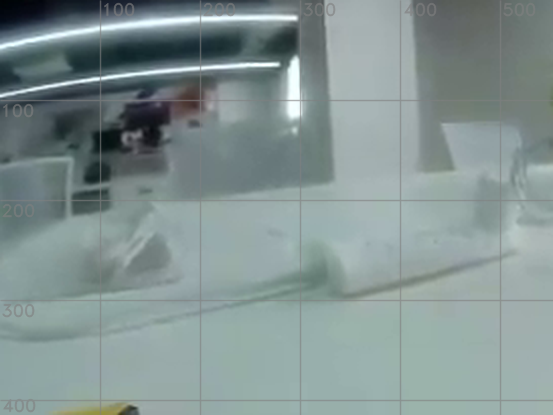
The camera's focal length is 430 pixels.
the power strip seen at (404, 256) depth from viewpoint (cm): 33
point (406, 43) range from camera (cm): 316
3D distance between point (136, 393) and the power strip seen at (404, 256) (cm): 22
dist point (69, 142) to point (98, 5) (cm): 146
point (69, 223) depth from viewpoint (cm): 88
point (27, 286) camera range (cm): 42
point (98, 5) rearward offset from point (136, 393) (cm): 368
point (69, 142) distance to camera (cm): 420
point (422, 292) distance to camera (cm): 31
